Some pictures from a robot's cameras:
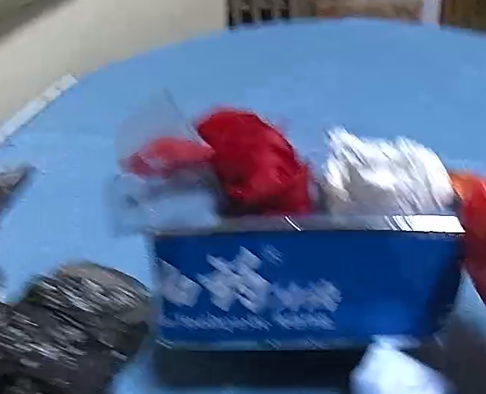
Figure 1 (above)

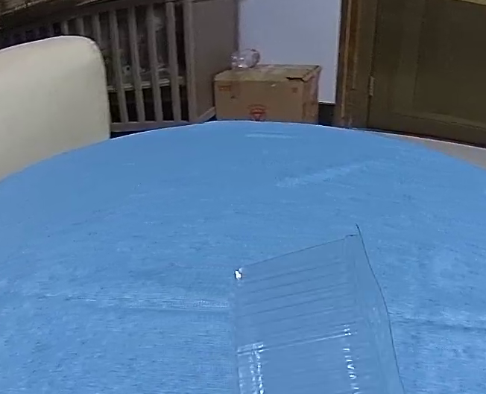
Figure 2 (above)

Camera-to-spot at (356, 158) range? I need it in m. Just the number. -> 0.550
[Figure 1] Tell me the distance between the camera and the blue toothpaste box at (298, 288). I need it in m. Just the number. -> 0.131
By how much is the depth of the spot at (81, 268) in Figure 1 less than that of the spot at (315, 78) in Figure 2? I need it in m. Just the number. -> 2.184
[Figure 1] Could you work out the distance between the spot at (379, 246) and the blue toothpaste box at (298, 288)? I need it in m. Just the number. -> 0.027
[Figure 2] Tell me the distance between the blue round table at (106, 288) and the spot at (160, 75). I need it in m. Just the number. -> 1.856
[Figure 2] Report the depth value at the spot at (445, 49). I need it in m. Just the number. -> 2.276
